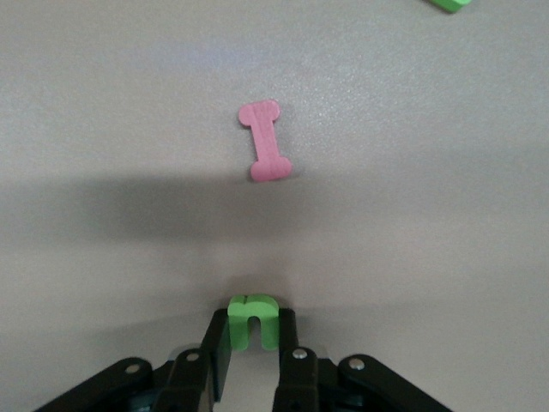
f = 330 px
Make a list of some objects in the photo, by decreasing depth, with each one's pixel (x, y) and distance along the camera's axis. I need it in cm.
- green plastic piece: [241, 308], 14.6 cm
- pink bone-shaped block: [260, 116], 13.5 cm

